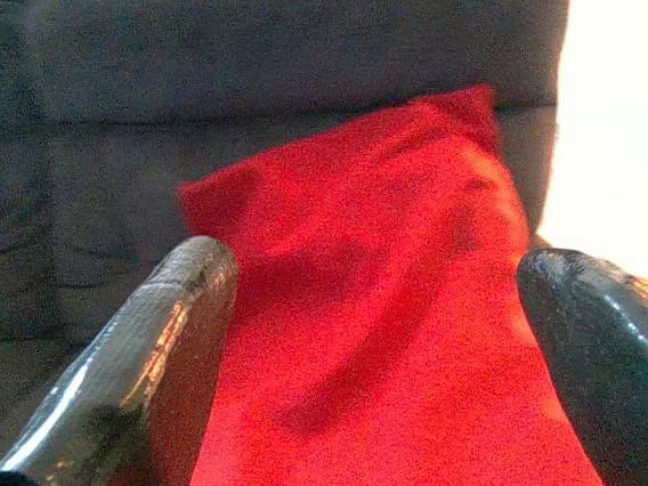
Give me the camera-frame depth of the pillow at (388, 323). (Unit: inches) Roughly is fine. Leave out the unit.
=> 14
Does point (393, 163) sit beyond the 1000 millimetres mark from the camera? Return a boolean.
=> false
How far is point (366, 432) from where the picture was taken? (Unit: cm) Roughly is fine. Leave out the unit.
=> 31
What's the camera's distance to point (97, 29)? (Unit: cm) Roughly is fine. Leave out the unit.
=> 54
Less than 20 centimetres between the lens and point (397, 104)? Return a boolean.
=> false
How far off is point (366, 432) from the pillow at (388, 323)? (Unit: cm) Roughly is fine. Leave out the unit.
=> 9
